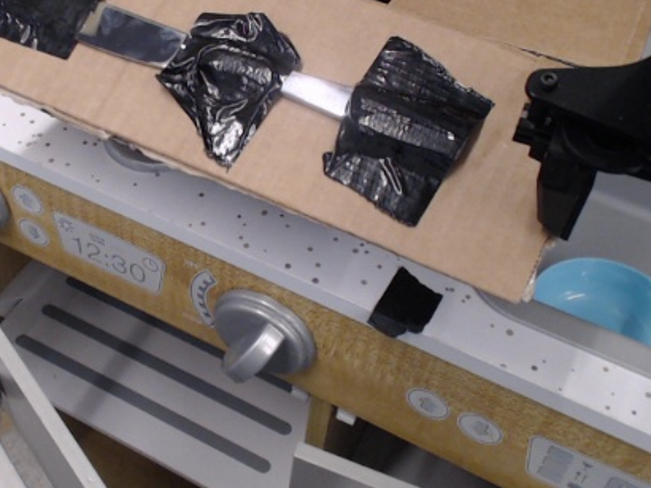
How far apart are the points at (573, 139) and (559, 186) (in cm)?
1.9
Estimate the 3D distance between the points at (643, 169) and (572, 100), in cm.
3.6
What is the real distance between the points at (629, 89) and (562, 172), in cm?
3.3
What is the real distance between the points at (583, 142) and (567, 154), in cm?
0.7
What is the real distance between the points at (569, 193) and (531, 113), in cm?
3.0
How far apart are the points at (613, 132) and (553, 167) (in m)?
0.024
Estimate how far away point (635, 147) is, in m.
0.314
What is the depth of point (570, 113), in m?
0.303
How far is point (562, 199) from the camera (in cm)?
32.8
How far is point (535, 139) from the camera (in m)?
0.323
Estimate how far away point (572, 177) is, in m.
0.316
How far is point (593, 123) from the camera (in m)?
0.301
